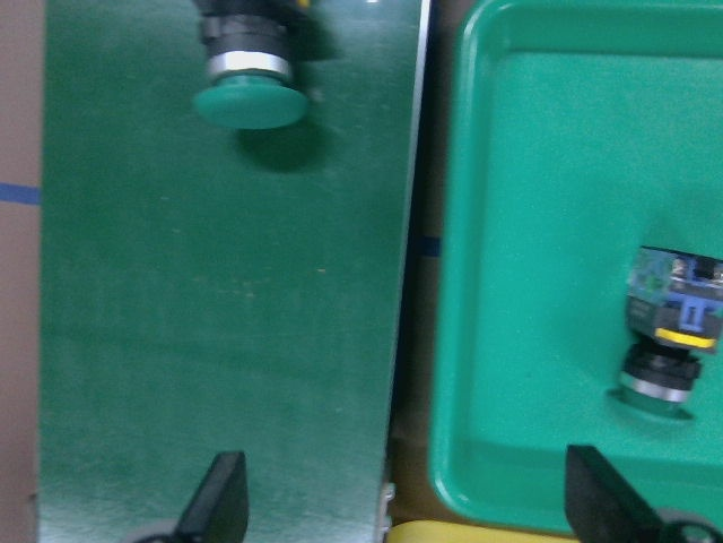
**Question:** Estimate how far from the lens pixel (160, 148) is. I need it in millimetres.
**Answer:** 204 millimetres

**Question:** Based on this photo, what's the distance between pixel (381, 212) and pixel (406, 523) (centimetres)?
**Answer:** 15.6 centimetres

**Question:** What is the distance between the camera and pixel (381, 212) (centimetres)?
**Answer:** 19.7 centimetres

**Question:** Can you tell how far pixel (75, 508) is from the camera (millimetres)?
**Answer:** 224 millimetres

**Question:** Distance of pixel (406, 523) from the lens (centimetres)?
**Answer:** 25.5 centimetres

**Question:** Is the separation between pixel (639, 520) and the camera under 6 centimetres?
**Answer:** No

